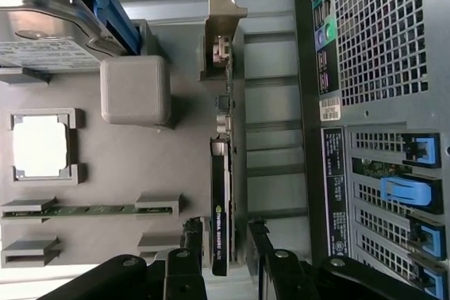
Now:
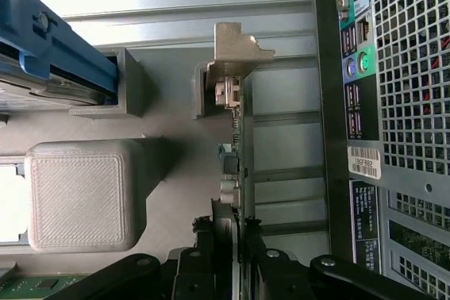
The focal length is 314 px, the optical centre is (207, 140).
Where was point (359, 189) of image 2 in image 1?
[329, 135]
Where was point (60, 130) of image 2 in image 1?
[91, 90]
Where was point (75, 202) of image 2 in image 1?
[132, 88]
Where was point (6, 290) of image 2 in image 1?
[50, 212]
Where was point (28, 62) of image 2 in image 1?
[99, 11]
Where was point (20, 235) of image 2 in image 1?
[60, 170]
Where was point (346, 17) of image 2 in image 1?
out of view
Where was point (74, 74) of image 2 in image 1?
[116, 29]
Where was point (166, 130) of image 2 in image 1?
[175, 90]
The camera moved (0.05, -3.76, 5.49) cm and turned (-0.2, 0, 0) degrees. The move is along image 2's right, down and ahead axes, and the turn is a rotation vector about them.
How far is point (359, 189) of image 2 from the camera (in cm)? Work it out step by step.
In image 1: (329, 135)
Lens distortion: small
Without the rotation = (329, 135) rotated by (0.2, 0, 0) degrees = (329, 134)
Disparity in y = 134 - 189 = -55 px
Pixels from centre = 134 - 140 = -6 px
Depth = (focal length × move down - pixels from centre × move ahead) / disparity = (314 × (-3.76) - (-6) × 5.49) / (-55) = (-1180.64 - (-32.94)) / (-55) = -1147.7 / (-55) = 20.9 cm
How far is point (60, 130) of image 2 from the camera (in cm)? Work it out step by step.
In image 1: (91, 90)
Lens distortion: small
Without the rotation = (91, 90) rotated by (0.2, 0, 0) degrees = (91, 89)
Disparity in y = 89 - 130 = -41 px
Pixels from centre = 89 - 140 = -51 px
Depth = (focal length × move down - pixels from centre × move ahead) / disparity = (314 × (-3.76) - (-51) × 5.49) / (-41) = (-1180.64 - (-279.99)) / (-41) = -900.65 / (-41) = 22.0 cm
